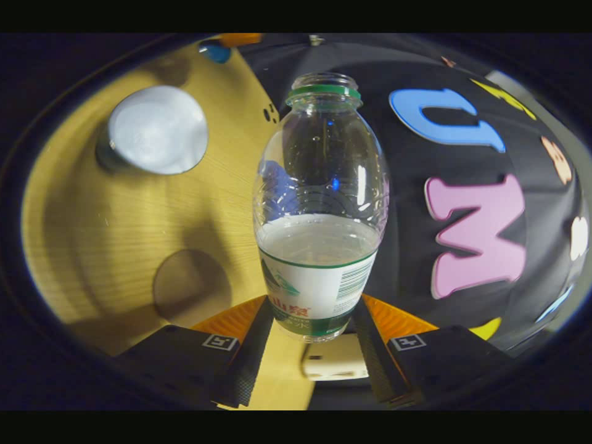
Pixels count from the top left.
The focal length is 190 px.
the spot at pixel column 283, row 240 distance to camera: 3.3 in.
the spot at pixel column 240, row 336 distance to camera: 3.1 in.
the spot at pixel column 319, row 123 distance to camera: 2.8 in.
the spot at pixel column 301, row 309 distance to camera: 3.9 in.
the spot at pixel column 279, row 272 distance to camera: 3.6 in.
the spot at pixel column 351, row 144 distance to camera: 2.8 in.
